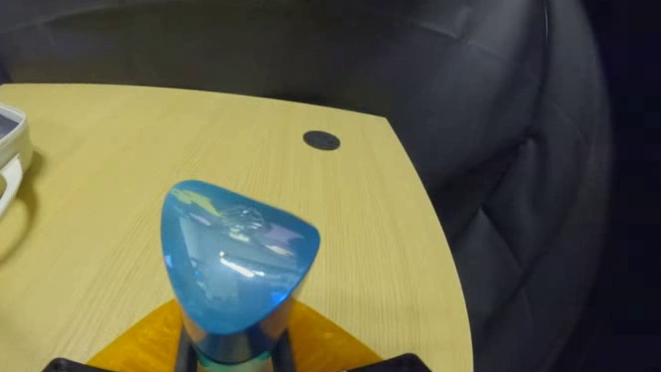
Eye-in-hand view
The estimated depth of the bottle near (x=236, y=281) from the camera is 6.8 centimetres.
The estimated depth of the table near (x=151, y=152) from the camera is 38.6 centimetres.
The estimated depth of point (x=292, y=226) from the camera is 8.4 centimetres.
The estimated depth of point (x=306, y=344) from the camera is 10.5 centimetres.
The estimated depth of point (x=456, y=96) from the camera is 66.1 centimetres.
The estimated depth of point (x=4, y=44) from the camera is 46.9 centimetres.
